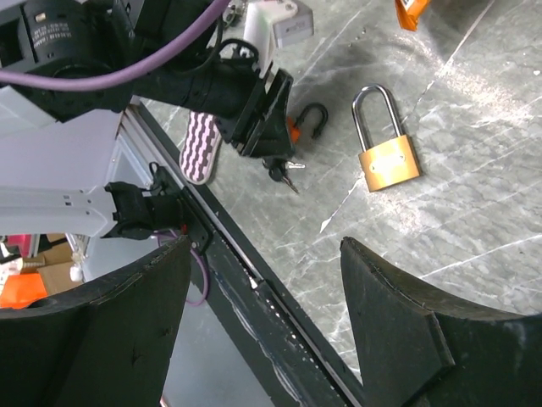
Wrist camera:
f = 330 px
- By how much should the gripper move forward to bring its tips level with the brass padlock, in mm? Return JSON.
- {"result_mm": 173}
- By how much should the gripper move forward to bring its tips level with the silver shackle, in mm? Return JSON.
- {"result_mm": 251}
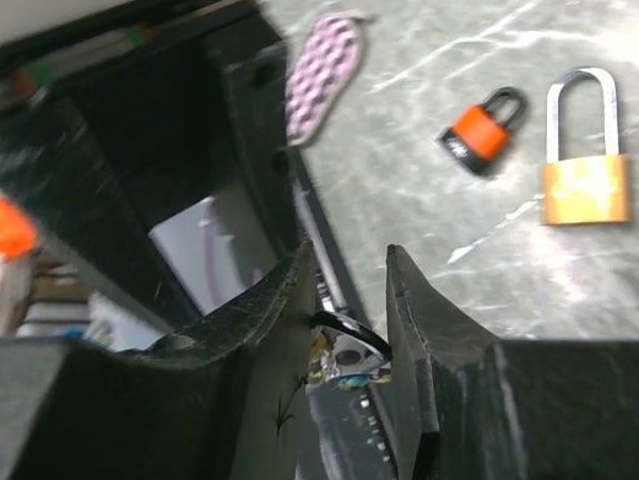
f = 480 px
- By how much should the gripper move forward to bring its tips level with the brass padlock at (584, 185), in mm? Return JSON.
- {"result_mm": 134}
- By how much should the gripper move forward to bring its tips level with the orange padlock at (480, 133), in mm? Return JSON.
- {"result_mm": 201}
